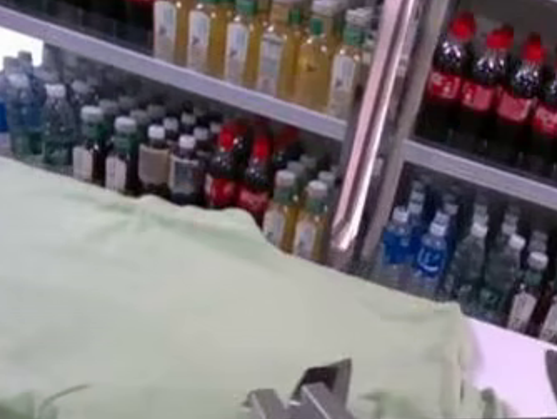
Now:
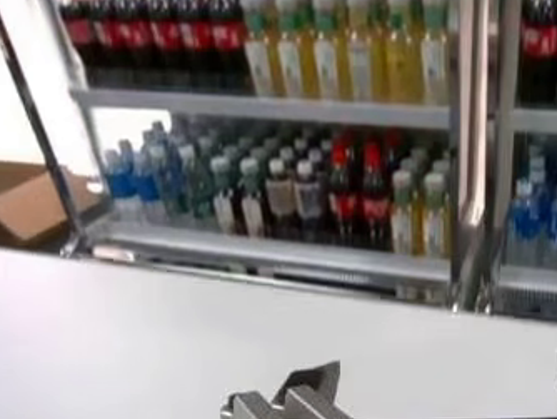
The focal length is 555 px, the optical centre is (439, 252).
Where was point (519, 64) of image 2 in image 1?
[421, 100]
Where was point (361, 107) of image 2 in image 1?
[261, 97]
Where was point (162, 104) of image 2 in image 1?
[38, 32]
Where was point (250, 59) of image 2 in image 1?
[157, 17]
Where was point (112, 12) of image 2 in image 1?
out of view
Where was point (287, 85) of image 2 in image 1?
[190, 55]
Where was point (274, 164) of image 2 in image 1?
[154, 130]
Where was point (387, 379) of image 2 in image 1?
[241, 307]
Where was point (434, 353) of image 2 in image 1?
[291, 296]
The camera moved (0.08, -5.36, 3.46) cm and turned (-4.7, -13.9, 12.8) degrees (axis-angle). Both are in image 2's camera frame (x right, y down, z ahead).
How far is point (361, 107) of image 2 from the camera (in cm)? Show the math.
Match in image 1: (261, 97)
Lens distortion: small
Corrected for the turn = (261, 97) rotated by (4.7, 13.9, -12.8) degrees = (364, 84)
Shift in y = 84 − 107 = -23 px
Pixels from centre = 84 − 252 = -168 px
Depth = (focal length × move down − pixels from centre × move ahead) / shift = (555 × (-5.36) − (-168) × 3.46) / (-23) = (-2974.8 − (-581.28)) / (-23) = -2393.52 / (-23) = 104.1 cm
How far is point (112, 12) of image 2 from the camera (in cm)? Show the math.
Match in image 1: out of view, so can't triangulate
Depth ≈ 110.8 cm
